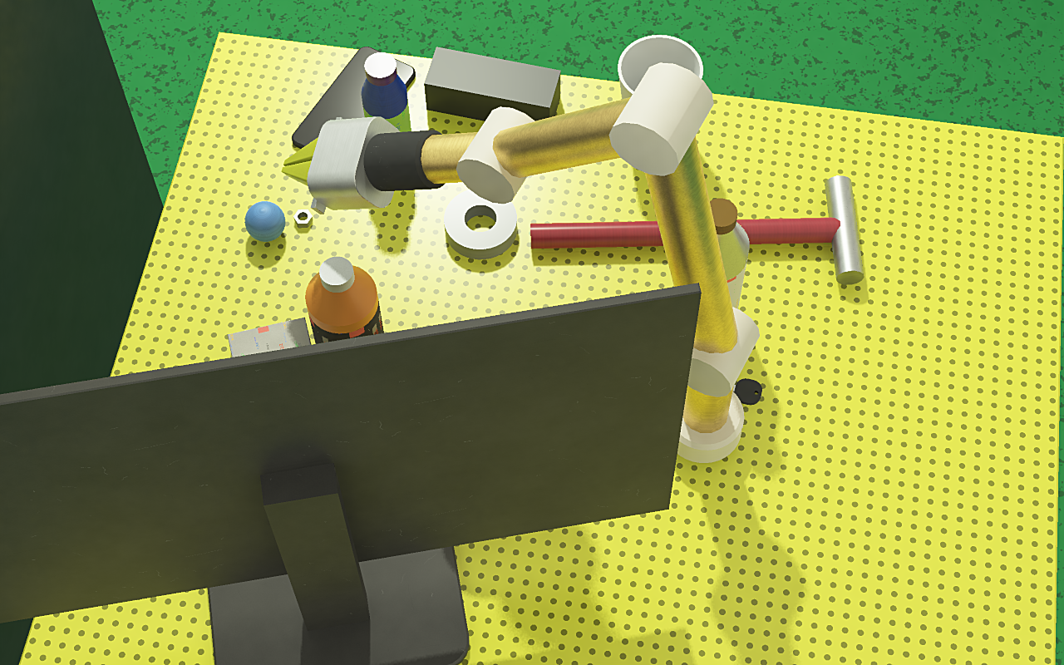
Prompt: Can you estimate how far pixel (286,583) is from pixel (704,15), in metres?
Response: 1.61

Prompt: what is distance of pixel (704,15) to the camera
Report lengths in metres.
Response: 2.88

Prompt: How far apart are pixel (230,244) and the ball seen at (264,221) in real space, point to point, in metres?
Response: 0.05

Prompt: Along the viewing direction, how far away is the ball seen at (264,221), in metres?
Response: 1.70

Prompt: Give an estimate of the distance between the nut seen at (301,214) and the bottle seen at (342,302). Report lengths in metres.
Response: 0.21

